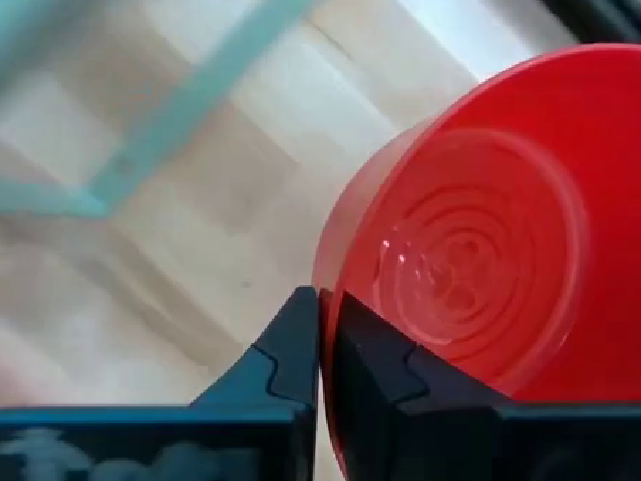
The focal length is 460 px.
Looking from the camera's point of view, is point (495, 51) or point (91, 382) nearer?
point (91, 382)

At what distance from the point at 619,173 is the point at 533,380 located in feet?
0.214

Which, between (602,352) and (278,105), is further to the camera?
(278,105)

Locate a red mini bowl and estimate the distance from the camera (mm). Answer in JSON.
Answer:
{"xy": [487, 236], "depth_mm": 142}

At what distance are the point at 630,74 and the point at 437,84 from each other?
0.123 m

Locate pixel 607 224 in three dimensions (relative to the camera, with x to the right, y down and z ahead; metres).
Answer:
(0.085, -0.005, 0.143)

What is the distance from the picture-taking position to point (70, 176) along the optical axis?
0.615 feet

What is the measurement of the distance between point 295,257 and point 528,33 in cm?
16.3

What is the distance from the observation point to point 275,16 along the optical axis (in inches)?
8.17

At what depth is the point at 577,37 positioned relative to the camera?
0.241 metres

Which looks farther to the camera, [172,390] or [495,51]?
[495,51]

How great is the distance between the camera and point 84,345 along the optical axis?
0.620 ft

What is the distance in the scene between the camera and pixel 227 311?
203 millimetres

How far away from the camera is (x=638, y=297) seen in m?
0.141

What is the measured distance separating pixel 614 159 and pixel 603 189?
0.010 m

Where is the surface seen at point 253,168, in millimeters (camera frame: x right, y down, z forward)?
(-31, -32, 205)

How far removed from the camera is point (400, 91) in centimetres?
22.2

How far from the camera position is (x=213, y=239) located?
0.660ft
